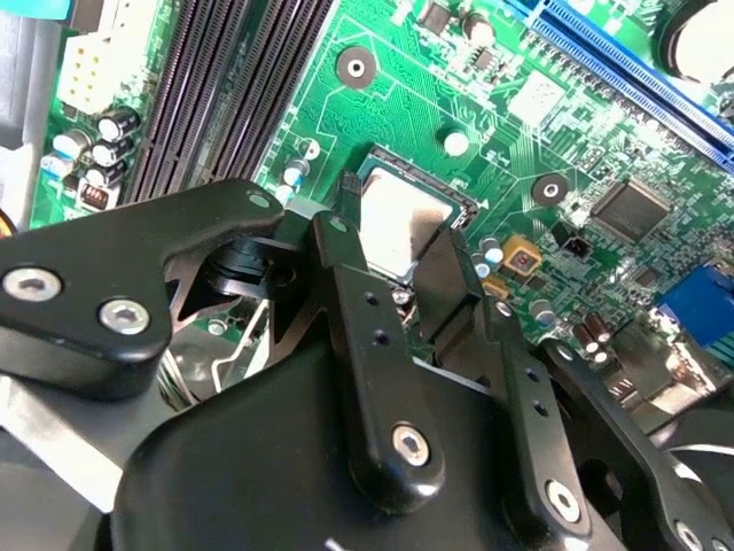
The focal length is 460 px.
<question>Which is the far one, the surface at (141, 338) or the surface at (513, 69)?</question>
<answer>the surface at (513, 69)</answer>
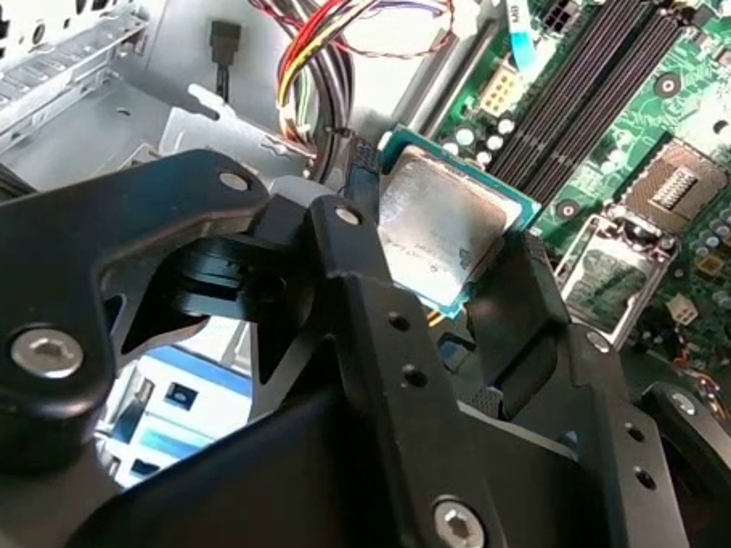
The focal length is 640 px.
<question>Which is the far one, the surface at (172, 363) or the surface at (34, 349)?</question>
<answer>the surface at (172, 363)</answer>
